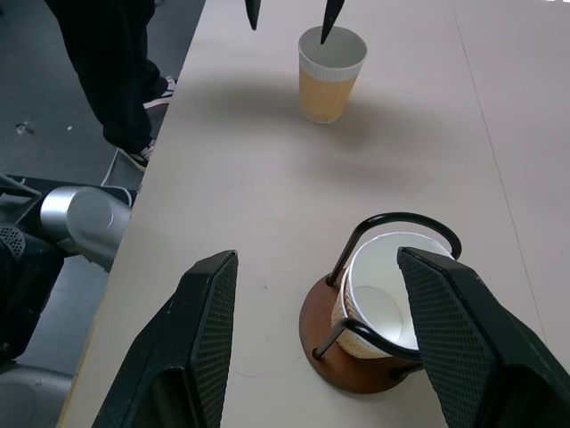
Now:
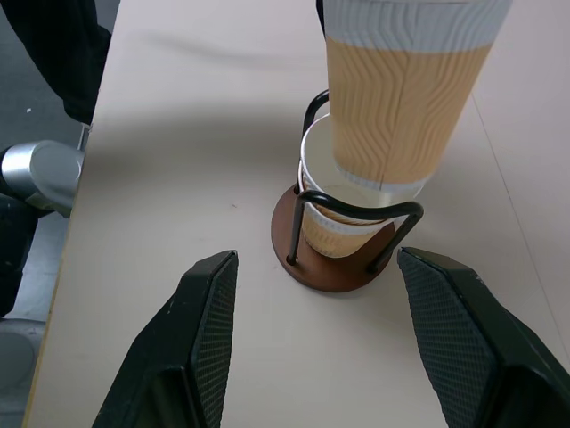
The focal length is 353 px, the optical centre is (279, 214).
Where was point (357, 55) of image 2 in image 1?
moved
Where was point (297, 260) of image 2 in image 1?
[323, 356]
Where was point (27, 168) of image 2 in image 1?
[64, 214]
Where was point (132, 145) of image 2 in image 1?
[172, 214]
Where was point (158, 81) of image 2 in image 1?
[203, 151]
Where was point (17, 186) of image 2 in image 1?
[51, 230]
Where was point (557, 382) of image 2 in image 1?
on the gripper
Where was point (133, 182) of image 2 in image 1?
[169, 252]
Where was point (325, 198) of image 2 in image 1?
[371, 329]
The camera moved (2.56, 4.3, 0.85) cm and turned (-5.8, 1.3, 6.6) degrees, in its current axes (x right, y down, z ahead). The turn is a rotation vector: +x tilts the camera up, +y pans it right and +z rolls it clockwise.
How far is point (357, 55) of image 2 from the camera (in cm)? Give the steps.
In image 1: it moved, so can't triangulate
Depth ≈ 11.1 cm
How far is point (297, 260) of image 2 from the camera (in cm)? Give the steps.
In image 1: (323, 356)
Lens distortion: small
Without the rotation = (323, 356) rotated by (5.8, -1.3, -6.6) degrees = (327, 310)
Disparity in y = 310 - 260 = 50 px
Pixels from centre = 310 - 214 = 96 px
Depth = (focal length × move down - pixels from centre × move ahead) / disparity = (353 × 4.3 - 96 × 0.85) / 50 = (1517.9 - 81.6) / 50 = 1436.3 / 50 = 28.7 cm
